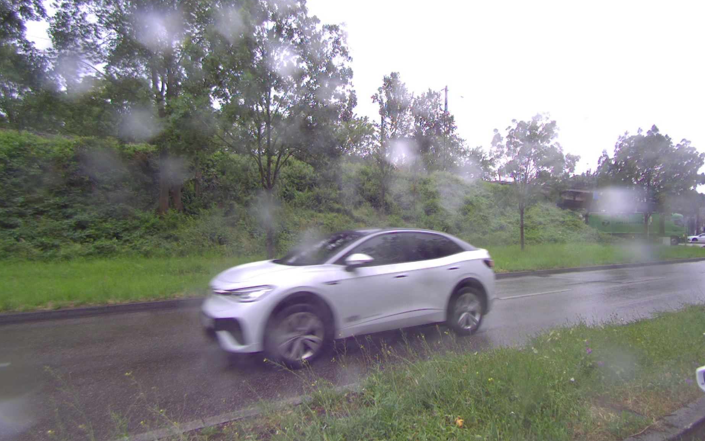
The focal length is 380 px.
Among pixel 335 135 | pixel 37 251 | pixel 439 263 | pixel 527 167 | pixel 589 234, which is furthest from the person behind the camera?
pixel 589 234

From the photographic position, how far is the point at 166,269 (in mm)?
11193

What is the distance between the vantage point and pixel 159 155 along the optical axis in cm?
1702

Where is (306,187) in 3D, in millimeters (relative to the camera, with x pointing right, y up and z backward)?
(-2891, 2000, -23577)

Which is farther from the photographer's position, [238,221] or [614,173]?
[614,173]

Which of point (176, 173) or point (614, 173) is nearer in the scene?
point (176, 173)

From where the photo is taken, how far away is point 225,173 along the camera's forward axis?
1104cm

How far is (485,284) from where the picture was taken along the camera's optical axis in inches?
235

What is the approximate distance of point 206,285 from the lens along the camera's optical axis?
9.08 meters

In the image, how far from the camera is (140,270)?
10546 mm

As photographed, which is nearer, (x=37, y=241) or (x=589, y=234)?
(x=37, y=241)

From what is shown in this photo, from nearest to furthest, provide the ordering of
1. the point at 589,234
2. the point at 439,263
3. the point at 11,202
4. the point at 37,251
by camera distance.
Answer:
the point at 439,263 → the point at 37,251 → the point at 11,202 → the point at 589,234

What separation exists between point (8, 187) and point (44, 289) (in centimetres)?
1113

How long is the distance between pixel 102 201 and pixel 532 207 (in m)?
32.2

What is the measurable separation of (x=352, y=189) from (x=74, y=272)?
53.3 feet

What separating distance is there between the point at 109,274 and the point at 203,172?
12.0 m

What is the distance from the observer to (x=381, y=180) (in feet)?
76.5

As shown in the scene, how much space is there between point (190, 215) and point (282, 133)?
7.04 meters

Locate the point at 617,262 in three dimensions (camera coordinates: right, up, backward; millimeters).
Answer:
(12860, -1966, -18252)

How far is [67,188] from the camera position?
16.4 m

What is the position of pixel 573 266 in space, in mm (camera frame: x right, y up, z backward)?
(9461, -1894, -16143)

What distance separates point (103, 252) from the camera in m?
13.1

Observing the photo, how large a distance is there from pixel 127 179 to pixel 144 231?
4.70 meters
